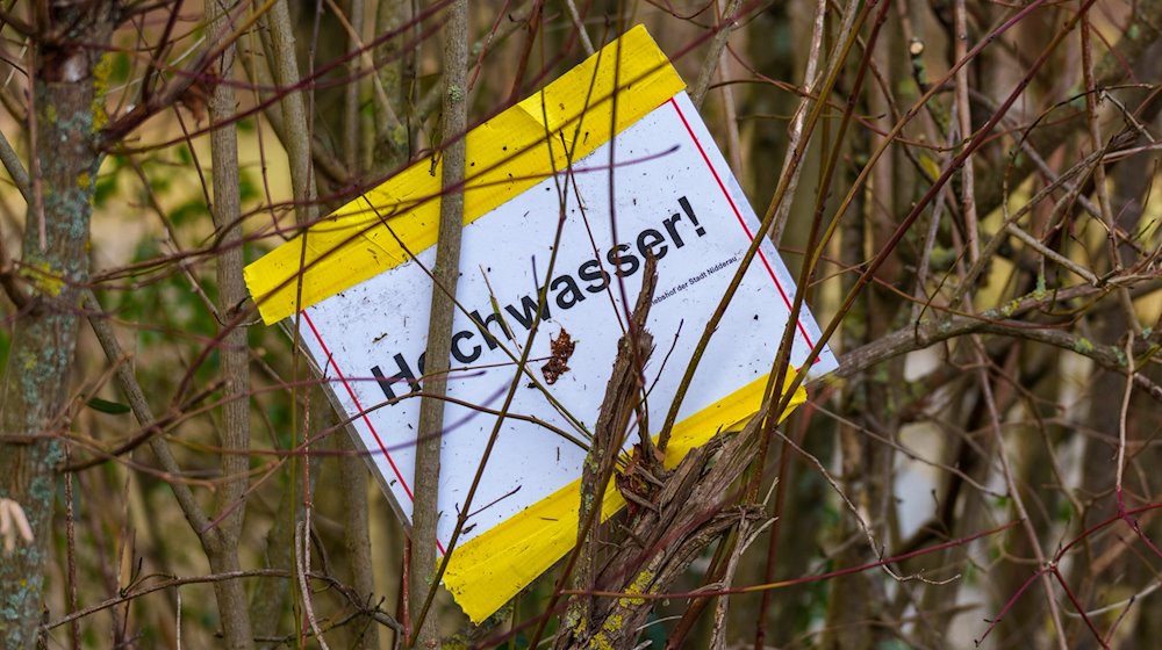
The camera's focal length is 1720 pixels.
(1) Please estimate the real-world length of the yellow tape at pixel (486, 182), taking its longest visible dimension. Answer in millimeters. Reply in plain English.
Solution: Approximately 310 millimetres.
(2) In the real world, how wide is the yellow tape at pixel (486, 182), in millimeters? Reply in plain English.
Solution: Something like 46 millimetres.
